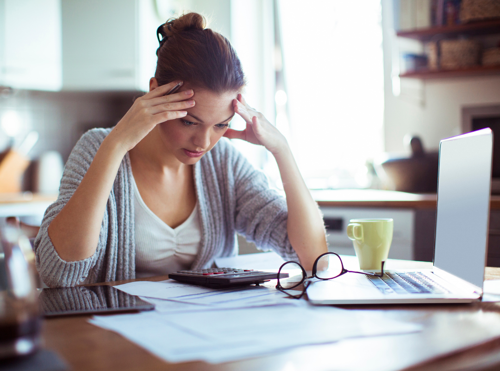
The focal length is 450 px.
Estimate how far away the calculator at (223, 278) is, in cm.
82.3
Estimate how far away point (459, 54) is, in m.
2.426
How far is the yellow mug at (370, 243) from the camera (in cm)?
93.2
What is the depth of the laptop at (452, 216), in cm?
74.1
